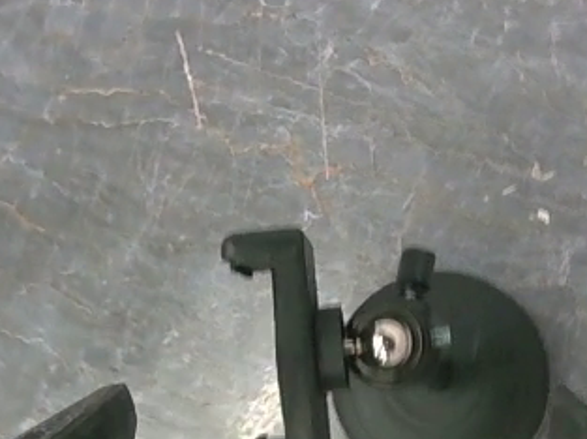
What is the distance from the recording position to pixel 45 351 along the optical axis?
0.448 m

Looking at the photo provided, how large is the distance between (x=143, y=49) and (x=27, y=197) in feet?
0.393

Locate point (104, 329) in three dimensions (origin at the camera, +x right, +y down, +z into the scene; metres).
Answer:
(-0.112, 0.066, 0.441)

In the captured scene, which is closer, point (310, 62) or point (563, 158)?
point (563, 158)

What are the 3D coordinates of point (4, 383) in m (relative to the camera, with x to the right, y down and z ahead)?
(-0.175, 0.100, 0.450)

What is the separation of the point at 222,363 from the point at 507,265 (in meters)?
0.167

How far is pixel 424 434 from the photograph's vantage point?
35.8cm

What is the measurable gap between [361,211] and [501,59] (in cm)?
11.7

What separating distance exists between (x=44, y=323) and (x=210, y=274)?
4.37 inches

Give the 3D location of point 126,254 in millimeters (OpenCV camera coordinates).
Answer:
(-100, 22, 451)

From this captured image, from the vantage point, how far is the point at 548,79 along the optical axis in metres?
0.406

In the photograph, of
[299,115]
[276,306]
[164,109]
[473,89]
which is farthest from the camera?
[164,109]

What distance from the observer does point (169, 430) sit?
411 mm

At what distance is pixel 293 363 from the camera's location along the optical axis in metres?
0.206

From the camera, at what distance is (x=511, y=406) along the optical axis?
0.348 metres

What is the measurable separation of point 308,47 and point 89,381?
0.238m

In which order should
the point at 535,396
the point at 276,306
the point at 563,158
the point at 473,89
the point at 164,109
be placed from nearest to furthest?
the point at 276,306, the point at 535,396, the point at 563,158, the point at 473,89, the point at 164,109

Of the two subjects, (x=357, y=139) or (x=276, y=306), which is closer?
(x=276, y=306)

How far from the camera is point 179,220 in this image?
0.447m

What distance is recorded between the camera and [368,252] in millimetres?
407

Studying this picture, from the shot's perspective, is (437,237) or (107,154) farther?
(107,154)

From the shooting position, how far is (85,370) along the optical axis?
1.432 feet

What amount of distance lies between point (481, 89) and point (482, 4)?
0.053 m
